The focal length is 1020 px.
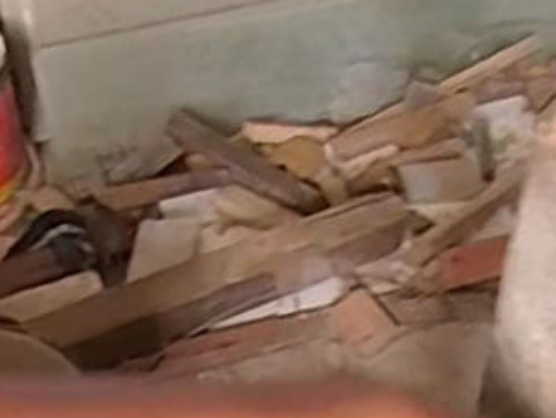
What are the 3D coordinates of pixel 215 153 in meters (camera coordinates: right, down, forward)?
(-0.067, -0.060, 1.089)

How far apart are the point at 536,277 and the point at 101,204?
0.72m

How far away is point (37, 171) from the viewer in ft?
3.65

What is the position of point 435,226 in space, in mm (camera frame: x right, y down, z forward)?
(153, 17, 1011)

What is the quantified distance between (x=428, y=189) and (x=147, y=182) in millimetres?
300

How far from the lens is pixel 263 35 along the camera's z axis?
1.15 m

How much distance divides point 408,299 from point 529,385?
54.3cm

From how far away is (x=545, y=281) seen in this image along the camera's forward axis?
1.309ft

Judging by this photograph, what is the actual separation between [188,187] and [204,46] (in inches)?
6.77

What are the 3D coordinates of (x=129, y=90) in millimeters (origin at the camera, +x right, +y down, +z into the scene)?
(-164, -131, 1122)

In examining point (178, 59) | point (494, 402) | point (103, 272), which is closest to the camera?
point (494, 402)

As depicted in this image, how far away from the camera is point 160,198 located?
1.07 metres

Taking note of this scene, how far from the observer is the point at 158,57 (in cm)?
112.7

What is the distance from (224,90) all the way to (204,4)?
0.10 meters

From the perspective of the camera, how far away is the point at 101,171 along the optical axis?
109.6 centimetres

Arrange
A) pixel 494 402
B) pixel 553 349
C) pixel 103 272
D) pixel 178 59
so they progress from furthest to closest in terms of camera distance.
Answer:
pixel 178 59
pixel 103 272
pixel 494 402
pixel 553 349

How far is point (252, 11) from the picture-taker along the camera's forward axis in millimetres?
1150

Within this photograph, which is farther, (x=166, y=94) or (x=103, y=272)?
(x=166, y=94)

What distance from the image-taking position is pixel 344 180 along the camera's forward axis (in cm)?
108.9

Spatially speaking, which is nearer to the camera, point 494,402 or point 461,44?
point 494,402

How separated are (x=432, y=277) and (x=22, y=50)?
19.26 inches

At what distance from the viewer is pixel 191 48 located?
44.70 inches
